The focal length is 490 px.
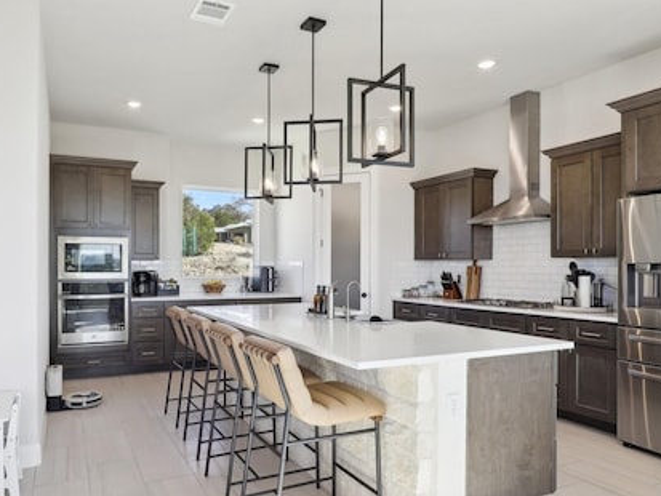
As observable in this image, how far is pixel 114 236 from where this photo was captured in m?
5.38

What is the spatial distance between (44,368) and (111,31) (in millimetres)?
2696

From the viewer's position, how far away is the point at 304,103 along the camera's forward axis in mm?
5316

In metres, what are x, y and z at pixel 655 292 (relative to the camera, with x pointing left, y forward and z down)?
(-2.17, 3.70, 0.31)

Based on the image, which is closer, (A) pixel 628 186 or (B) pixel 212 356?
(B) pixel 212 356

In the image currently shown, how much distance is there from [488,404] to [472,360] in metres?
0.24

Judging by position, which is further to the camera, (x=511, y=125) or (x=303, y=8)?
(x=511, y=125)

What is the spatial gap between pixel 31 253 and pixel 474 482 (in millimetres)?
2811

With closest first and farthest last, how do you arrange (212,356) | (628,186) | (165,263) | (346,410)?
(346,410) < (212,356) < (628,186) < (165,263)

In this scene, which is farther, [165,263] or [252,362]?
[165,263]

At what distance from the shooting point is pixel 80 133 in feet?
18.9

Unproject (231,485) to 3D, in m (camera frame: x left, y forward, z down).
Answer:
(0.57, 2.70, 1.35)

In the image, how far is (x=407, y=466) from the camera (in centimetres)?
230

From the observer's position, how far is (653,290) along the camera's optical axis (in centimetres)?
371

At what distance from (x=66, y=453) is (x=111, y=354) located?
232cm

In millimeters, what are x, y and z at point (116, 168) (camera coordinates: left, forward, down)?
(2498, 5436, -919)

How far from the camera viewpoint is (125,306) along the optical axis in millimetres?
5424

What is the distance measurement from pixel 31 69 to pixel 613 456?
182 inches

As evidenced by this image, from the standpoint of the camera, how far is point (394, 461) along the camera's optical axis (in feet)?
7.80

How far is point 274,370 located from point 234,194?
17.5 ft

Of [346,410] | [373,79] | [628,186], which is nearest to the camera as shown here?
[346,410]

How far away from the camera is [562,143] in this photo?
5.07 m

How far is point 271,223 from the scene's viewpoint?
748 centimetres
